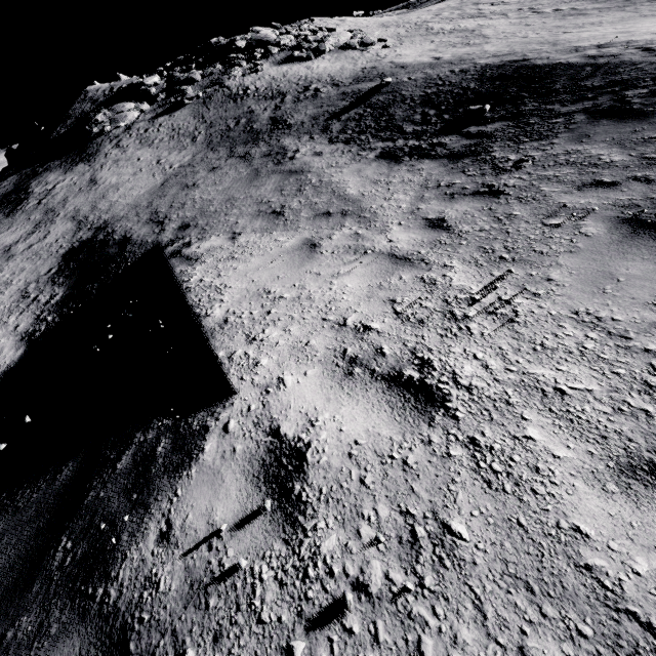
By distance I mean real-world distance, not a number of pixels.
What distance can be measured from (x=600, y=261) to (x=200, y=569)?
4033 mm

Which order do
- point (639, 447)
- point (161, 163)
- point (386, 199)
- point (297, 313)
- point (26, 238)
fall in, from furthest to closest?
point (161, 163), point (26, 238), point (386, 199), point (297, 313), point (639, 447)

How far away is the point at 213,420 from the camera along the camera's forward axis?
8.22 feet

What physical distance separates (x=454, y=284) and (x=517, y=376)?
55.0 inches

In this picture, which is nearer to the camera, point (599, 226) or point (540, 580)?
point (540, 580)

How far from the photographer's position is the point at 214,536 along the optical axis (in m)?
1.84

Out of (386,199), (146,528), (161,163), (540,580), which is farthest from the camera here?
(161,163)

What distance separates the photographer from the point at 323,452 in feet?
6.79

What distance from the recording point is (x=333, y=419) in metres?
2.23

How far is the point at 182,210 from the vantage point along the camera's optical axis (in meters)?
9.25

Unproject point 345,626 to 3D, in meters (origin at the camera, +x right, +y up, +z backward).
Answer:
(0.08, -1.31, -1.44)

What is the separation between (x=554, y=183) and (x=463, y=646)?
535 centimetres

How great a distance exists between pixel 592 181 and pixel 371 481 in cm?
493

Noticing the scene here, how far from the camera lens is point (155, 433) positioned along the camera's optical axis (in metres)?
2.79

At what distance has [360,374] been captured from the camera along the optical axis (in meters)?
2.55

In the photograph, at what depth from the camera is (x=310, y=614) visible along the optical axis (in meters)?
1.50

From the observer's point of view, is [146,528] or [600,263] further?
[600,263]

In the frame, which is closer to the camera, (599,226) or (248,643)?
(248,643)

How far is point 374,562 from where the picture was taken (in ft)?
5.22

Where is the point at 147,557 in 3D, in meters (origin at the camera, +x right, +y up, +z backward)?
(-1.03, -1.31, -1.87)

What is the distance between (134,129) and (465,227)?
19.1 metres

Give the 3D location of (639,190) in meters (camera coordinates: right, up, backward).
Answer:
(3.66, 1.62, -3.86)

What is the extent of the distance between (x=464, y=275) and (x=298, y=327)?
74.4 inches
